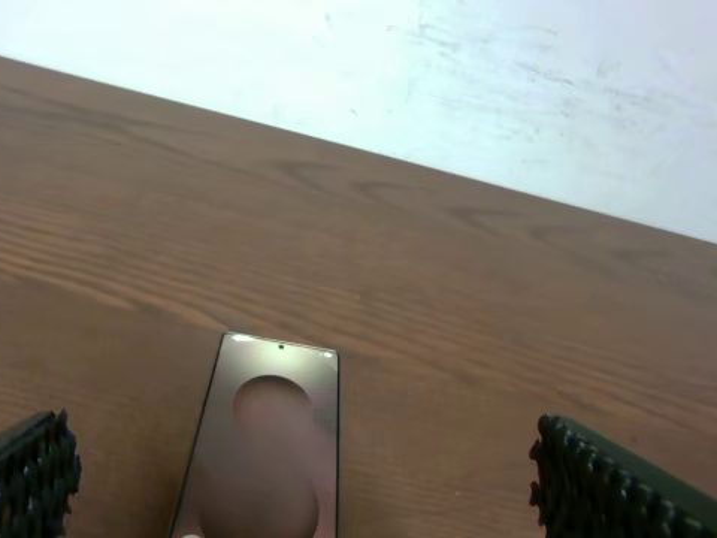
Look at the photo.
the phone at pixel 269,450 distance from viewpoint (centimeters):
26
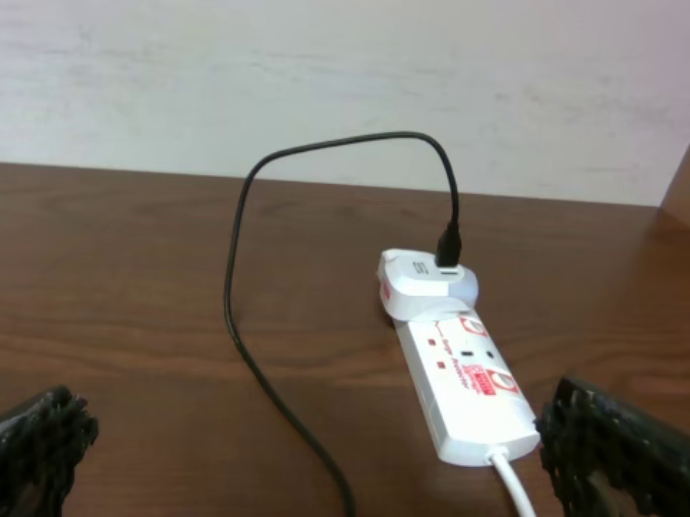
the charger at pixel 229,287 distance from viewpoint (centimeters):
39
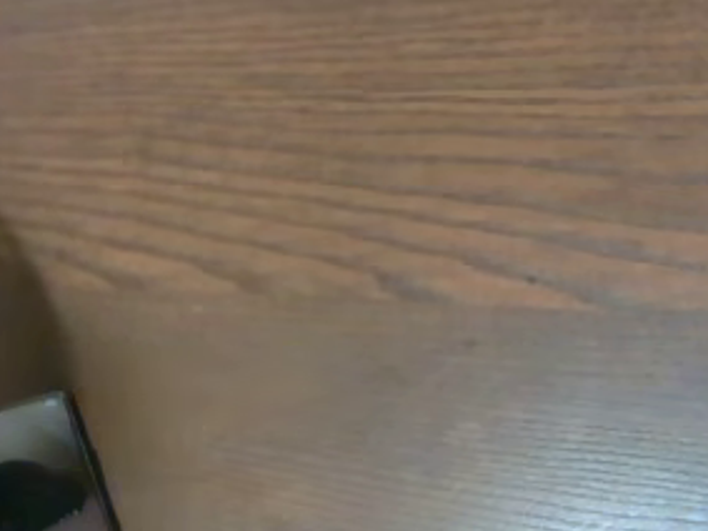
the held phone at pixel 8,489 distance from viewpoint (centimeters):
45
